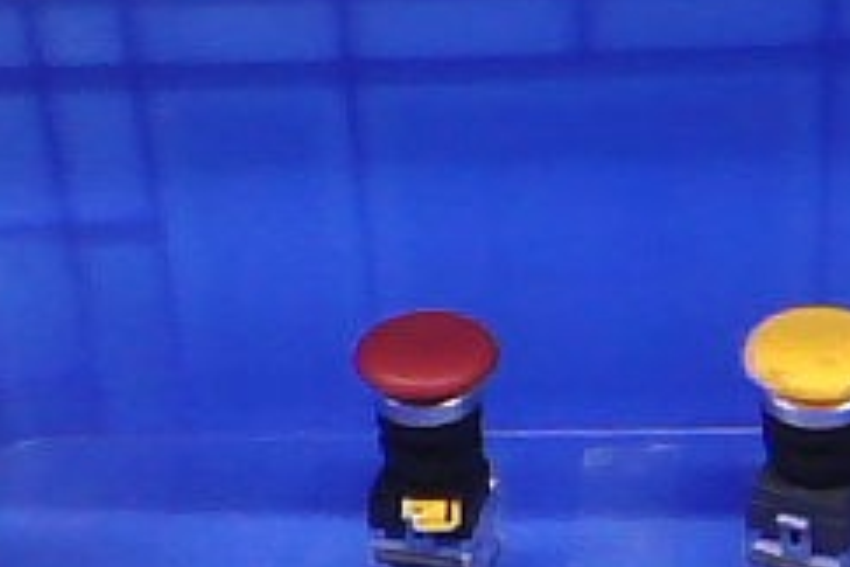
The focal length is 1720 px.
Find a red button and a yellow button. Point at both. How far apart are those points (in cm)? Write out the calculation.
Red button: at (425, 358), depth ≈ 45.5 cm
Yellow button: at (820, 358), depth ≈ 44.1 cm
Offset across the image ≈ 10.1 cm
Depth offset = 45.5 − 44.1 = 1.4 cm
Straight-line distance = √(offset across the image² + depth offset²) = √(10.1² + 1.4²) = 10.2 cm
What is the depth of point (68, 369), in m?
0.56
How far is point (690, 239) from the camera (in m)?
0.52
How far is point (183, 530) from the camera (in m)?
0.52
